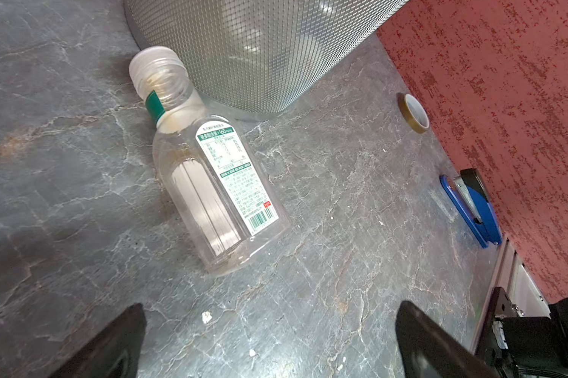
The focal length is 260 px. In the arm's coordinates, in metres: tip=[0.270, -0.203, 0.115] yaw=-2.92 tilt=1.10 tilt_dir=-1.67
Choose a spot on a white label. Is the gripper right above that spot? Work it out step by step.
White label: pixel (221, 146)
Spot straight below the gripper: (182, 328)
Gap right in the image ~ -0.009 m (measured parallel to the ground, though from here the point appears right of the landing spot)
Gap up in the image ~ 0.099 m
Image right, in the arm's axes = (cos(yaw), sin(yaw)) = (cos(-2.92), sin(-2.92)) = (-0.976, -0.220)
Image up, in the arm's axes = (-sin(yaw), cos(yaw)) = (0.220, -0.976)
Move = gap right * image right + gap up * image up = -0.009 * (-0.976, -0.220) + 0.099 * (0.220, -0.976) = (0.031, -0.095) m
Target = tip + move = (0.270, -0.203) + (0.031, -0.095) = (0.301, -0.298) m
Length of the move = sqrt(0.031**2 + (-0.095)**2) = 0.100 m
Lined up (within 0.02 m)? 0.100 >= 0.02, so no
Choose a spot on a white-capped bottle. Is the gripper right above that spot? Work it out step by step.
White-capped bottle: pixel (231, 210)
Spot straight below the gripper: (182, 328)
Gap right in the image ~ 0.003 m
Gap up in the image ~ 0.060 m
Image right, in the arm's axes = (cos(yaw), sin(yaw)) = (cos(-2.92), sin(-2.92)) = (-0.976, -0.220)
Image up, in the arm's axes = (-sin(yaw), cos(yaw)) = (0.220, -0.976)
Move = gap right * image right + gap up * image up = 0.003 * (-0.976, -0.220) + 0.060 * (0.220, -0.976) = (0.010, -0.059) m
Target = tip + move = (0.270, -0.203) + (0.010, -0.059) = (0.280, -0.262) m
Length of the move = sqrt(0.010**2 + (-0.059)**2) = 0.060 m
Lined up (within 0.02 m)? 0.060 >= 0.02, so no
